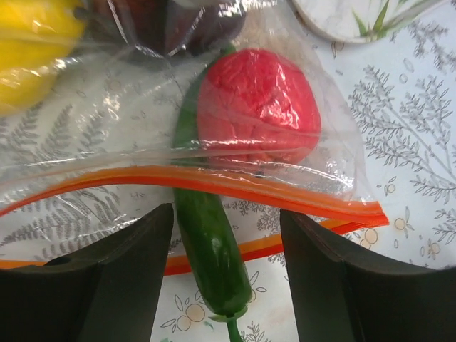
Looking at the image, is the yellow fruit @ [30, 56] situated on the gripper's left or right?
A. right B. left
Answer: B
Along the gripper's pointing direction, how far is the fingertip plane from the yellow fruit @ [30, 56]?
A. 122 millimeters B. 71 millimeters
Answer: B
